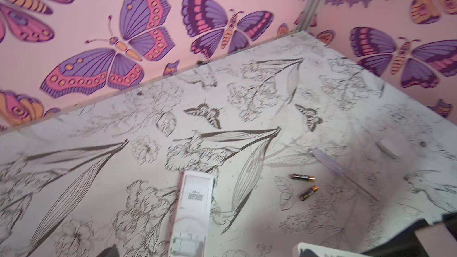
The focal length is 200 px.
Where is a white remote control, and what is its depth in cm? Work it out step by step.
Location: (189, 233)
Edges: (174, 216), (208, 222)
Span in the image = sqrt((208 - 174)^2 + (222 - 216)^2) = 35 px
Real span: about 5.5 cm
Depth = focal length * real span / span in the image = 200 * 5.5 / 35 = 31.4 cm
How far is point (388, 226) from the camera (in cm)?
35.9
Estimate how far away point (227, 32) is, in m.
0.601
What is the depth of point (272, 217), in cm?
34.5
